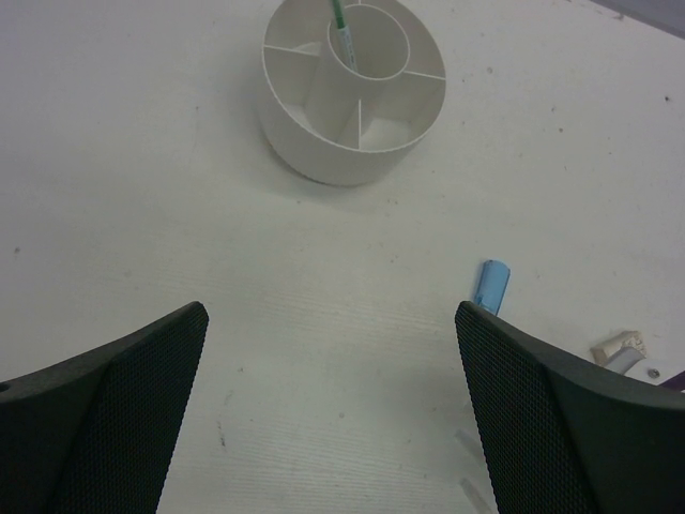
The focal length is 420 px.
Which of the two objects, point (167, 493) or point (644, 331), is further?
point (644, 331)

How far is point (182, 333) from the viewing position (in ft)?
0.417

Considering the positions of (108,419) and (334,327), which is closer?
(108,419)

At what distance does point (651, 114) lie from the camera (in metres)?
0.530

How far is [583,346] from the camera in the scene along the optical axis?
0.429m

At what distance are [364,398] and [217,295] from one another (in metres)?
0.153

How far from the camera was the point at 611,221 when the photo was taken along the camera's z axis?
474 millimetres

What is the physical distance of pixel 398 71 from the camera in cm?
30.3

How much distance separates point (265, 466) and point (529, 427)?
0.286 metres

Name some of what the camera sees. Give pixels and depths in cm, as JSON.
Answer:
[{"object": "round white tub", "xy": [353, 87], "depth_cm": 29.8}, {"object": "green pen", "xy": [340, 32], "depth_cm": 29.3}]

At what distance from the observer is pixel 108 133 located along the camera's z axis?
349 millimetres

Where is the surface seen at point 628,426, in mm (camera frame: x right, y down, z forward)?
(43, 26, 63)

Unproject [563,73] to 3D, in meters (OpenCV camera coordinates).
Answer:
(0.261, -0.228, 0.503)

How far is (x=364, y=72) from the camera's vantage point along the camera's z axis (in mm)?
326

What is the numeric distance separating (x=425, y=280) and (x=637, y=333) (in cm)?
23.8

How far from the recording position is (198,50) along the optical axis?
0.386m

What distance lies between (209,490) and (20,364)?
16.6 centimetres

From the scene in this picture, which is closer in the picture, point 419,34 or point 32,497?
point 32,497
